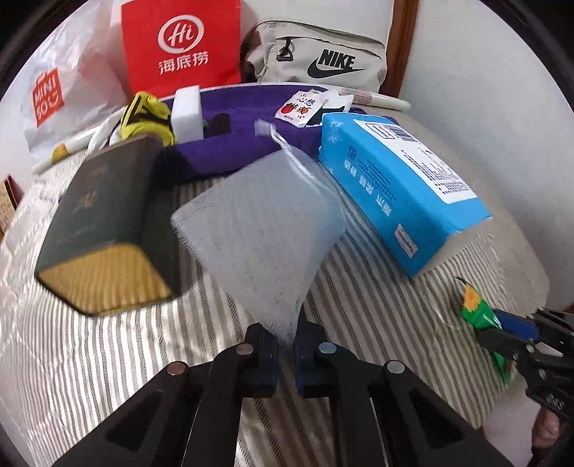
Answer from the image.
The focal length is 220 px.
From the viewpoint of this photo, the white sponge block at (188, 114) is 17 cm away.
From the lens, the surface at (120, 277) is about 9 cm away.
In this photo, of the striped mattress at (142, 359) and the blue tissue pack at (402, 186), the more distant one is the blue tissue pack.
The white sponge block at (188, 114) and the purple towel at (230, 150) sit about 7 cm from each other.
The surface at (174, 110) sits 17 cm from the camera.
